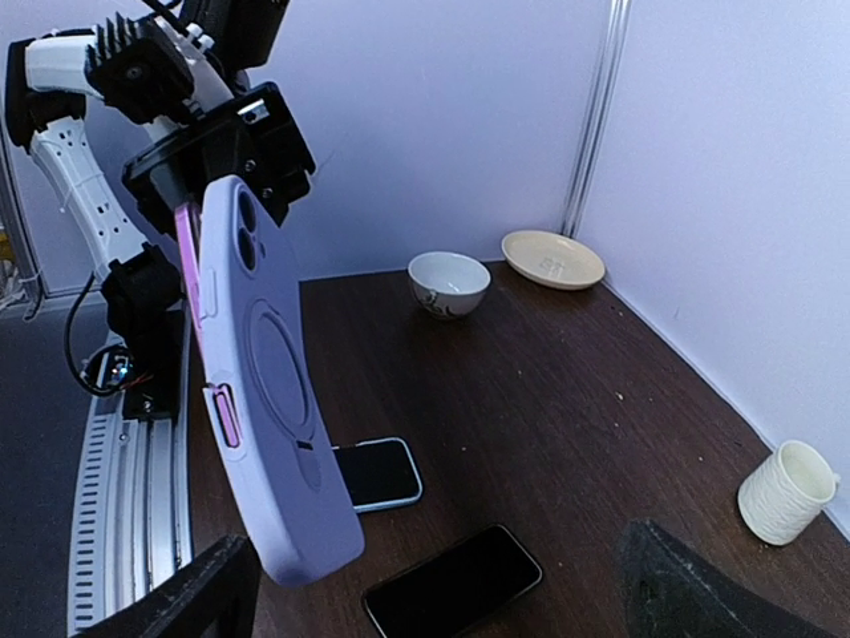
Compared with the fingertips, the phone case at <266, 399> sits off to the side by 54 millimetres to the left.
In the wrist camera image, pointing straight at the pink phone at <191, 274> requires the gripper to move up.
In this image, the pink phone at <191, 274> sits on the gripper's left.
